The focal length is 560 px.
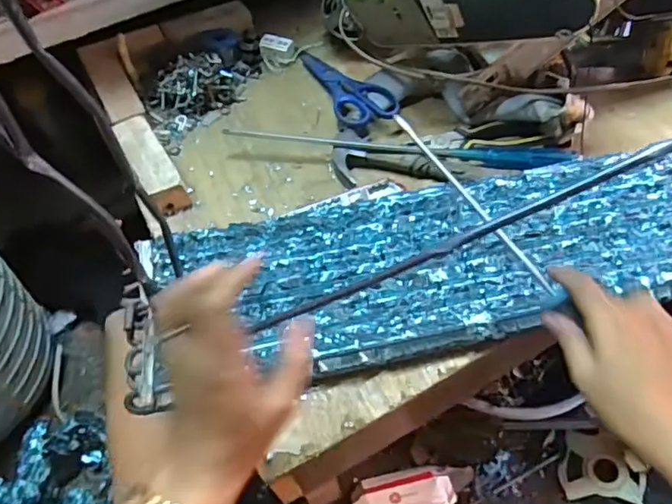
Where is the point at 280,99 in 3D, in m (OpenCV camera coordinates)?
(-0.069, -0.191, 0.700)

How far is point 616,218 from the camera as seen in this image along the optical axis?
0.545 metres

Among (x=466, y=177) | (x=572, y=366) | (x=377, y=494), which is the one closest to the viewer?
(x=572, y=366)

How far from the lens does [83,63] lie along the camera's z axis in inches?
27.61

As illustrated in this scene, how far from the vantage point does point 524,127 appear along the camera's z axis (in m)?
0.641

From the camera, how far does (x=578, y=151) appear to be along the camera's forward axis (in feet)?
1.943

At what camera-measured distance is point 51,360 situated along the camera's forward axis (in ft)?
2.765

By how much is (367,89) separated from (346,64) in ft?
0.245

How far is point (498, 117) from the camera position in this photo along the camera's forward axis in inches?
24.56

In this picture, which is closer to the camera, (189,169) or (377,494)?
(189,169)

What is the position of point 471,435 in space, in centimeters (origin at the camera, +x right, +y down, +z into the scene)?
(18.4, 24.8, 77.2)

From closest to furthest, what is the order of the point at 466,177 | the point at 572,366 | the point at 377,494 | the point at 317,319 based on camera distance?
the point at 572,366
the point at 317,319
the point at 466,177
the point at 377,494

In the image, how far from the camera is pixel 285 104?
694mm

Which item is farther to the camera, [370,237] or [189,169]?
[189,169]

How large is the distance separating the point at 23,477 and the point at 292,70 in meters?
0.591

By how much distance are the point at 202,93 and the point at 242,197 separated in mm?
155

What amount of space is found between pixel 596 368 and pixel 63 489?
69.0 centimetres

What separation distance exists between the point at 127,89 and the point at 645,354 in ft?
1.996

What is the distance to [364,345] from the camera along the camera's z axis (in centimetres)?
49.1

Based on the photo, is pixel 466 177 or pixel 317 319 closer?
pixel 317 319

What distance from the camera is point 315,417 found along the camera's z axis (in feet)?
1.584

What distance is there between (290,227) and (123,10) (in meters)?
0.394

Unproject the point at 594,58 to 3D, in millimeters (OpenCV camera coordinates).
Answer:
(314, -236, 659)
